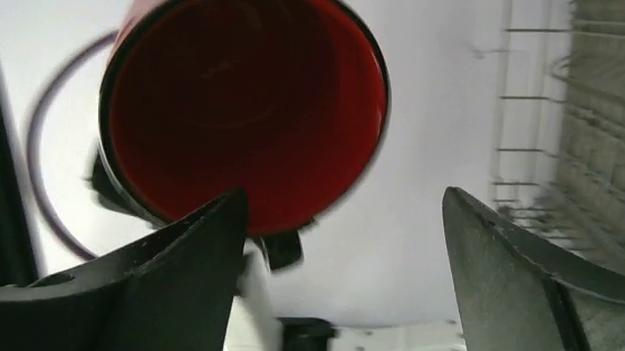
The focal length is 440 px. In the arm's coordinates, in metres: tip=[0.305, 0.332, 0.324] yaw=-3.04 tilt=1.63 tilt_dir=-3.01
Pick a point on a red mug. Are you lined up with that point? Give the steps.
Red mug: at (246, 80)
Spot straight below the gripper: (345, 194)
Offset right in the image ≈ 0.077 m (measured parallel to the ground, though from here the point appears left of the landing spot)
Offset up in the image ≈ 0.025 m
Image right, in the arm's axes = (cos(yaw), sin(yaw)) = (cos(-3.04), sin(-3.04)) = (-0.995, -0.101)
Image up, in the arm's axes = (-sin(yaw), cos(yaw)) = (0.101, -0.995)
Move = offset right × image right + offset up × image up = 0.077 × (-0.995, -0.101) + 0.025 × (0.101, -0.995) = (-0.074, -0.033) m
New position = tip + move = (0.305, 0.332) + (-0.074, -0.033) = (0.231, 0.299) m
Length of the move = √((-0.074)² + (-0.033)²) = 0.081 m
Lined up (within 0.02 m)? 0.081 ≥ 0.02, so no
